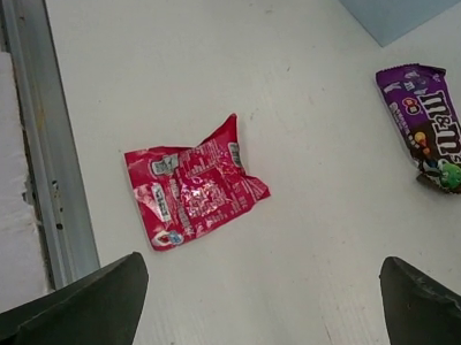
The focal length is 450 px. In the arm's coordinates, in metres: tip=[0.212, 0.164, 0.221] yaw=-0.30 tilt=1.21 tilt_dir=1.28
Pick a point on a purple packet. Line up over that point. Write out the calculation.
Purple packet: at (413, 89)
Spot straight below the gripper: (273, 325)
Gap right in the picture ≈ 0.118 m
Gap up in the picture ≈ 0.199 m
Picture right, in the arm's axes = (cos(yaw), sin(yaw)) = (cos(-0.30), sin(-0.30)) = (0.955, -0.296)
Picture up, in the arm's axes = (-sin(yaw), cos(yaw)) = (0.296, 0.955)
Move = gap right × picture right + gap up × picture up = 0.118 × (0.955, -0.296) + 0.199 × (0.296, 0.955) = (0.172, 0.155) m
Goal = tip + move = (0.212, 0.164) + (0.172, 0.155) = (0.384, 0.319) m
Distance to move = √(0.172² + 0.155²) = 0.232 m
Lined up before the move (within 0.02 m)? 0.232 ≥ 0.02, so no
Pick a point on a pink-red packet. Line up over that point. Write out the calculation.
Pink-red packet: at (190, 190)
Spot straight below the gripper: (273, 325)
Gap right in the picture ≈ -0.068 m
Gap up in the picture ≈ 0.105 m
Picture right, in the arm's axes = (cos(yaw), sin(yaw)) = (cos(-0.30), sin(-0.30)) = (0.955, -0.296)
Picture up, in the arm's axes = (-sin(yaw), cos(yaw)) = (0.296, 0.955)
Move = gap right × picture right + gap up × picture up = -0.068 × (0.955, -0.296) + 0.105 × (0.296, 0.955) = (-0.034, 0.120) m
Goal = tip + move = (0.212, 0.164) + (-0.034, 0.120) = (0.178, 0.284) m
Distance to move = √((-0.034)² + 0.120²) = 0.125 m
Lined up before the move (within 0.02 m)? 0.125 ≥ 0.02, so no
